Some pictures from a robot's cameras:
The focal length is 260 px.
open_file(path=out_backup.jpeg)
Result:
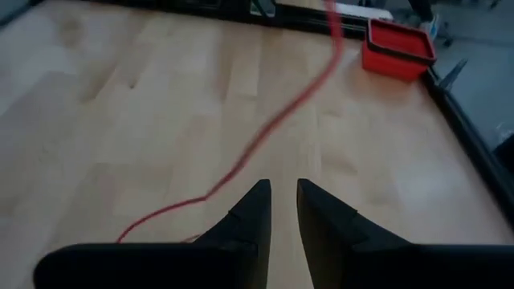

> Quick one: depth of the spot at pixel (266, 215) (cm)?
7.3 cm
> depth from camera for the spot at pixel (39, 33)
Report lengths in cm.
41.5 cm
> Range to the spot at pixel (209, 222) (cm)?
25.0 cm
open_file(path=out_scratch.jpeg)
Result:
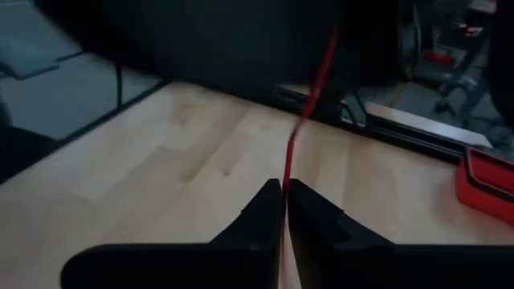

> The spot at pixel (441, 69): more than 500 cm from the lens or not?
no
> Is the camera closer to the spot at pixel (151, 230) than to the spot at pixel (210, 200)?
yes
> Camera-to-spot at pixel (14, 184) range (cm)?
32.1 cm
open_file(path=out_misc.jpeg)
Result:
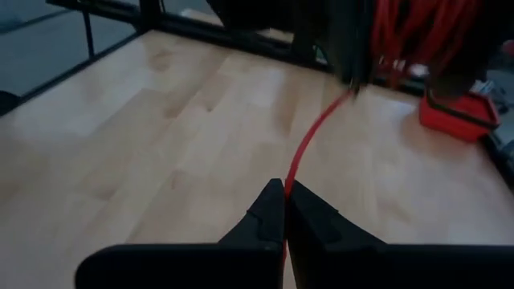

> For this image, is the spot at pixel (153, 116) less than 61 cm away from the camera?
yes
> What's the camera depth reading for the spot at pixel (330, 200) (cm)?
32.0 cm
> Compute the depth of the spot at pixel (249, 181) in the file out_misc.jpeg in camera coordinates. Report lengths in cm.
32.3 cm
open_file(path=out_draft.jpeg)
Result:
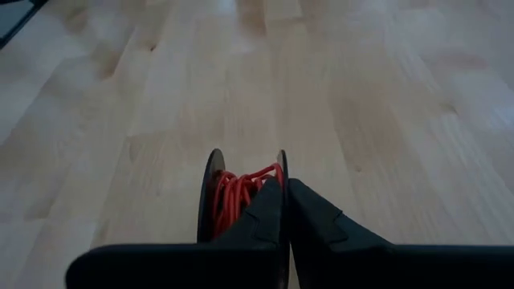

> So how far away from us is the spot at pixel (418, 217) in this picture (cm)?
14.4 cm
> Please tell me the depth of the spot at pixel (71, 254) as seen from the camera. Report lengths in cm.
16.3 cm
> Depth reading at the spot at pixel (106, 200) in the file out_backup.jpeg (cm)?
25.1 cm
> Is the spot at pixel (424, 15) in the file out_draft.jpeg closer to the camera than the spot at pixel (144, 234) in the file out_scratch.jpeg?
yes
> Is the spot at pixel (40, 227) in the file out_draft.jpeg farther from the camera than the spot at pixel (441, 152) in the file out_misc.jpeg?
no
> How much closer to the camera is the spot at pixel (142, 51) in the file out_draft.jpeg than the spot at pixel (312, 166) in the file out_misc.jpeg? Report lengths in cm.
6.3 cm
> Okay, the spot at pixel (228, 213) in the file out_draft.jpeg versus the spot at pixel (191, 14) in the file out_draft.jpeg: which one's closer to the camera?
the spot at pixel (228, 213) in the file out_draft.jpeg
